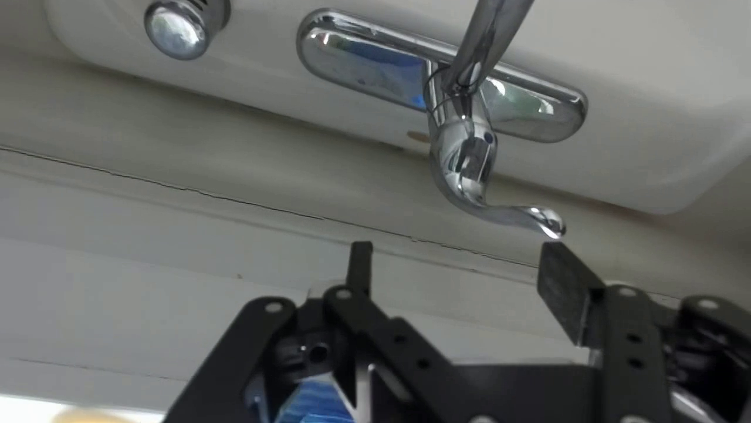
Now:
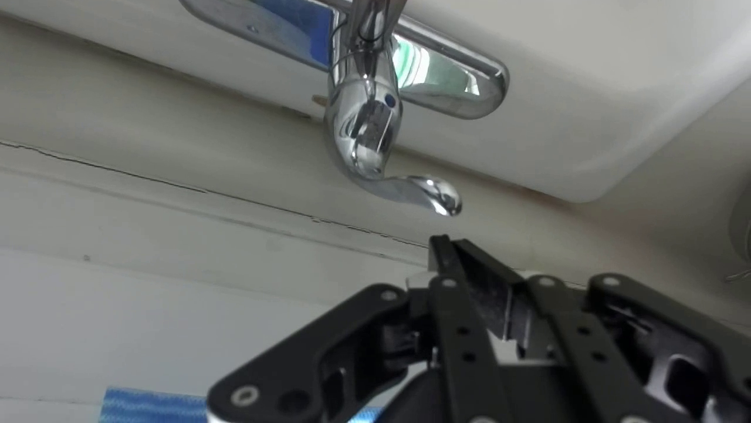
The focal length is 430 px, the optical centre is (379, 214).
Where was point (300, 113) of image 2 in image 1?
[394, 147]
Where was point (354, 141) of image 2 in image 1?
[459, 174]
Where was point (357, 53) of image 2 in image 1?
[454, 97]
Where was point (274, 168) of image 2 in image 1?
[376, 196]
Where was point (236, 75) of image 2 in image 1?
[343, 119]
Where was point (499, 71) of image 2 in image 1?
[577, 98]
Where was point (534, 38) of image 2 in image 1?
[610, 66]
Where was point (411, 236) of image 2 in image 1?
[499, 252]
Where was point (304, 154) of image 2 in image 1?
[400, 182]
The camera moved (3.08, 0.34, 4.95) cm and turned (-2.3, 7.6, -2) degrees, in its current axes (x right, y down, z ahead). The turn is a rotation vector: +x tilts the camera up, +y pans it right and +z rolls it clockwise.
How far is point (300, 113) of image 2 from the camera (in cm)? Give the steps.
In image 1: (394, 147)
Lens distortion: small
With the camera's turn undone = (394, 147) rotated by (2.3, -7.6, 2) degrees = (339, 128)
Parallax in x = 339 − 300 = 39 px
Pixels from centre = 339 − 379 = -40 px
Depth = (focal length × move right − pixels from centre × move ahead) ÷ parallax = (430 × 3.08 − (-40) × 4.95) ÷ 39 = (1324.4 − (-198)) ÷ 39 = 1522.4 ÷ 39 = 39.0 cm
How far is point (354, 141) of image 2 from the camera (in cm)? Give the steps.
In image 1: (459, 174)
Lens distortion: small
With the camera's turn undone = (459, 174) rotated by (2.3, -7.6, 2) degrees = (403, 159)
Parallax in x = 403 − 354 = 49 px
Pixels from centre = 403 − 379 = 24 px
Depth = (focal length × move right − pixels from centre × move ahead) ÷ parallax = (430 × 3.08 − 24 × 4.95) ÷ 49 = (1324.4 − 118.8) ÷ 49 = 1205.6 ÷ 49 = 24.6 cm
